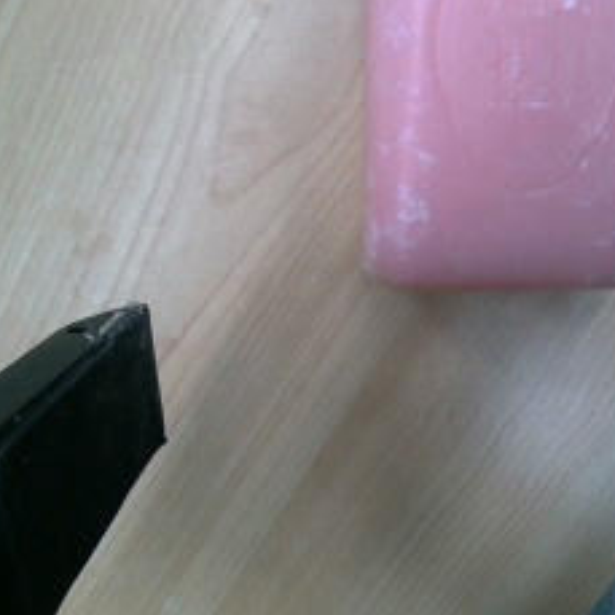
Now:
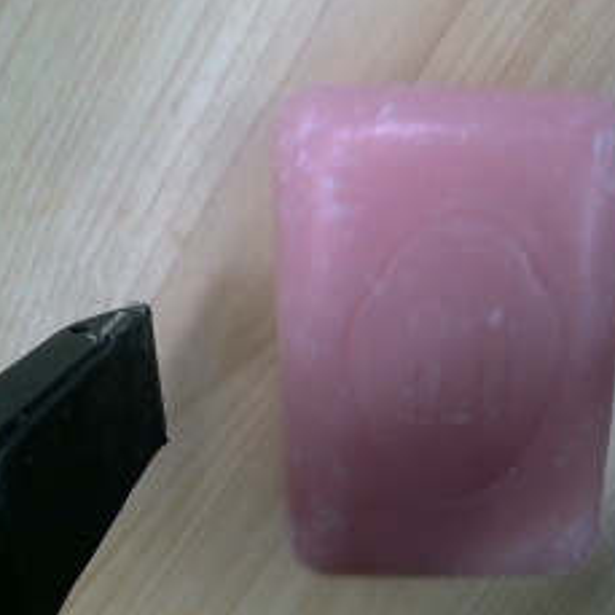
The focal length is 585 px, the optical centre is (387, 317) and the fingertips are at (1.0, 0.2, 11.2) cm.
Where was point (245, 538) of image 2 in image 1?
[313, 315]
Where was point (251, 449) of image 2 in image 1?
[320, 222]
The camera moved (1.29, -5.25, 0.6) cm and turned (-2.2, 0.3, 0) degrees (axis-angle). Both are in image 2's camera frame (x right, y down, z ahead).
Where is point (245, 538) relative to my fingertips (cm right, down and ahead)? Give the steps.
Match in image 1: (313, 315)
Lens distortion: small
Without the rotation = (313, 315) rotated by (2.2, -0.3, 0) degrees = (310, 293)
Disparity in y = 293 - 538 = -245 px
Pixels from centre = 293 - 317 = -24 px
Depth = (focal length * move down - pixels from centre * move ahead) / disparity = (585 * (-5.25) - (-24) * 0.6) / (-245) = (-3071.25 - (-14.4)) / (-245) = -3056.85 / (-245) = 12.5 cm
Right of the camera = (x - centre x) * depth / focal length = (245 - 387) * 12.5 / 585 = -3.0 cm
Down from the camera = (y - centre y) * depth / focal length = (538 - 317) * 12.5 / 585 = 4.7 cm
Offset = (right, down, depth) - fingertips = (-3.0, 4.7, 12.5) - (1.0, 0.2, 11.2) = (-4.0, 4.5, 1.3) cm
Between the fingers? no
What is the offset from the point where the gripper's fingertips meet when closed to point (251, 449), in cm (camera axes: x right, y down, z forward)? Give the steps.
Match in image 1: (320, 222)
Lens distortion: small
Without the rotation = (320, 222) rotated by (2.2, -0.3, 0) degrees = (316, 199)
Disparity in y = 199 - 449 = -250 px
Pixels from centre = 199 - 317 = -118 px
Depth = (focal length * move down - pixels from centre * move ahead) / disparity = (585 * (-5.25) - (-118) * 0.6) / (-250) = (-3071.25 - (-70.8)) / (-250) = -3000.45 / (-250) = 12.0 cm
Right of the camera = (x - centre x) * depth / focal length = (251 - 387) * 12.0 / 585 = -2.8 cm
Down from the camera = (y - centre y) * depth / focal length = (449 - 317) * 12.0 / 585 = 2.7 cm
Offset = (right, down, depth) - fingertips = (-2.8, 2.7, 12.0) - (1.0, 0.2, 11.2) = (-3.8, 2.5, 0.8) cm
Between the fingers? no
